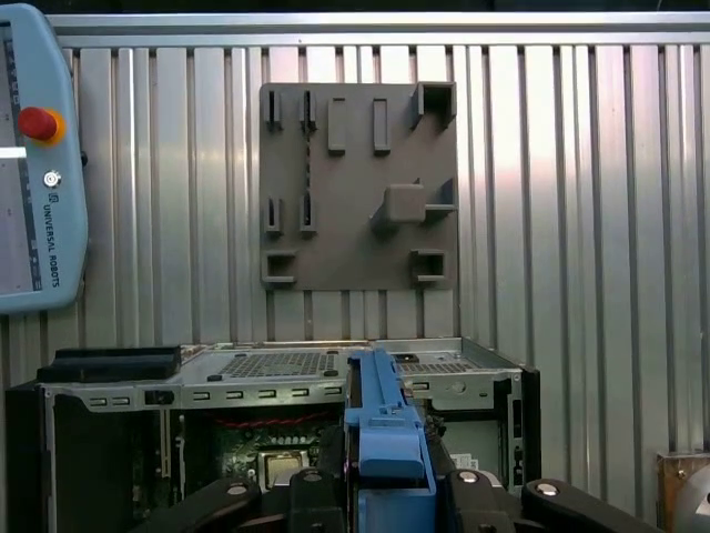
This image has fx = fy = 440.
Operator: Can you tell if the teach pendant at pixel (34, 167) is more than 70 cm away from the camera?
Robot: no
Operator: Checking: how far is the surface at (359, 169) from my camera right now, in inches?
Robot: 18.1 in
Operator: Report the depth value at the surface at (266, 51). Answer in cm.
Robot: 46.8 cm
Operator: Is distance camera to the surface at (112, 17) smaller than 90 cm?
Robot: yes
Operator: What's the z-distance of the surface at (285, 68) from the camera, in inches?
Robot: 18.3 in
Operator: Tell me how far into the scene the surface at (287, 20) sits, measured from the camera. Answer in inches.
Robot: 18.2 in
